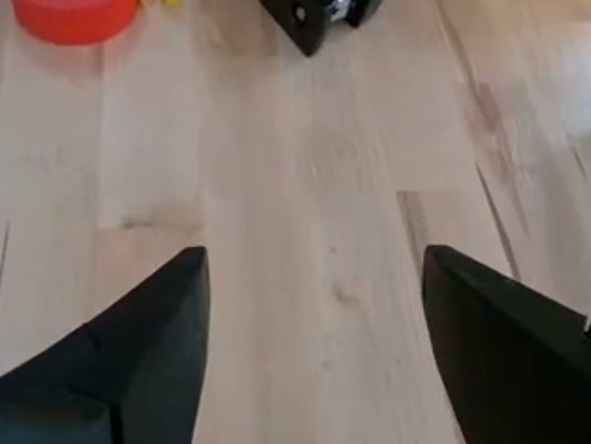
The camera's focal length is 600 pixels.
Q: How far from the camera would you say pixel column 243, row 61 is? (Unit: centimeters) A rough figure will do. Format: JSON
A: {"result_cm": 29}
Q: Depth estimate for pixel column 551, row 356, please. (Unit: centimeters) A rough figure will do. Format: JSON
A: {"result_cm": 7}
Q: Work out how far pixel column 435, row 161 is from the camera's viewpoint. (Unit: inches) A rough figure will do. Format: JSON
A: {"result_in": 11}
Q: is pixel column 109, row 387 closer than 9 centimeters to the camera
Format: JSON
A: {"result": true}
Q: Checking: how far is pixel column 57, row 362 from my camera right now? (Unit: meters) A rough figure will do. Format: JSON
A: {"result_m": 0.07}
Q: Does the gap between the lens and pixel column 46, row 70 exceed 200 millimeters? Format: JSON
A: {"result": true}
